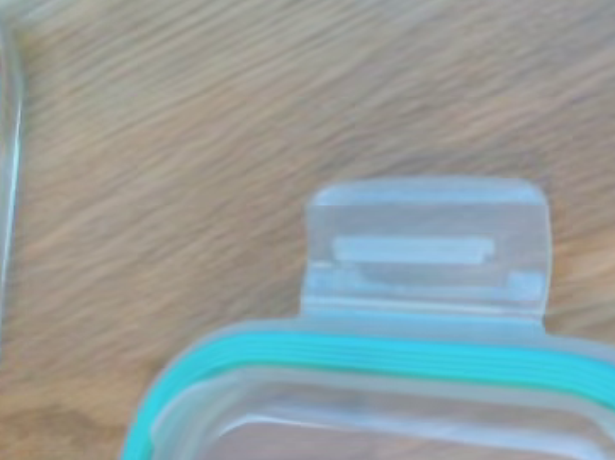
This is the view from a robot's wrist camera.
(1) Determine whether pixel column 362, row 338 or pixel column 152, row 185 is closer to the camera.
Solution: Pixel column 362, row 338 is closer.
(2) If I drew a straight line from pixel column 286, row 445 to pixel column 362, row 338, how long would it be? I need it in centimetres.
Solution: Approximately 3.0 cm.
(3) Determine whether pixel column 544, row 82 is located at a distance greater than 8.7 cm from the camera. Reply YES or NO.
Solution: YES.
